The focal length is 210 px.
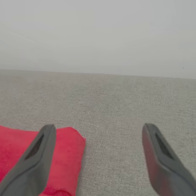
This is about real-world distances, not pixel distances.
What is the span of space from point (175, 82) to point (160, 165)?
0.35 meters

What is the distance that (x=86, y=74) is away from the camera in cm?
45.6

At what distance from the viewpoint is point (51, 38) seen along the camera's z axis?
62.8 centimetres

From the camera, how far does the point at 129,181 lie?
23.5 centimetres

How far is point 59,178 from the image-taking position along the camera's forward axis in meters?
0.21

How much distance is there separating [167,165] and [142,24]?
0.52 metres

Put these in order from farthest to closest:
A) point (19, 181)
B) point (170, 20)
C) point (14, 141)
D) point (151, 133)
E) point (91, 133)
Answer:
point (170, 20) > point (91, 133) > point (14, 141) > point (151, 133) > point (19, 181)

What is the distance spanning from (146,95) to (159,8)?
0.27 meters

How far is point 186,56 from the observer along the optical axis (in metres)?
0.57

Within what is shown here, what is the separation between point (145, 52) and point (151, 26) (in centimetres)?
7.1

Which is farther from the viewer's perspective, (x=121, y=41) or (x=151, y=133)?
(x=121, y=41)

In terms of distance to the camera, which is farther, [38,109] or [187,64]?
[187,64]

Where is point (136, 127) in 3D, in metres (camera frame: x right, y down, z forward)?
(0.054, 0.042, 0.302)

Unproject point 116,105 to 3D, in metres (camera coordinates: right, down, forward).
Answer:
(0.029, 0.012, 0.350)

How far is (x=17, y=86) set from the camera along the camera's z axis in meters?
0.43

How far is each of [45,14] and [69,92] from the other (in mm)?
312

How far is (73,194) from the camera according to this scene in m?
0.21

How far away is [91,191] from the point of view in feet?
0.75

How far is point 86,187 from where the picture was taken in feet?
0.77

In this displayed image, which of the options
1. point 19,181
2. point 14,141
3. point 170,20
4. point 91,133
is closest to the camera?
point 19,181

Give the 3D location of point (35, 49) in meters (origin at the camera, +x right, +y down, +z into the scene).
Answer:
(-0.197, -0.155, 0.659)

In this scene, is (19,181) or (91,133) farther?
(91,133)

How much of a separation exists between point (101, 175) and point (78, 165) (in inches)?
1.14
